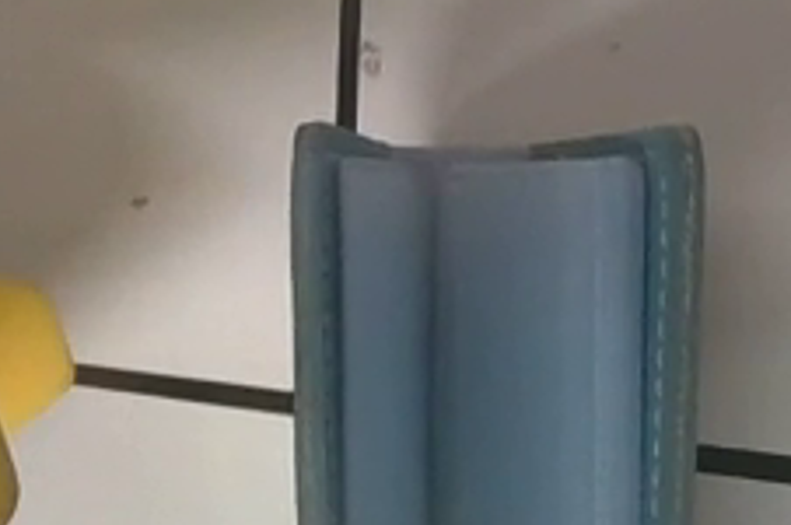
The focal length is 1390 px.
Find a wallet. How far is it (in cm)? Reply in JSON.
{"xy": [495, 295], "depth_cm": 19.4}
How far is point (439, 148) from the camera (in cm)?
21.3
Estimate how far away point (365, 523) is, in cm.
19.6
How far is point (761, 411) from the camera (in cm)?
19.0
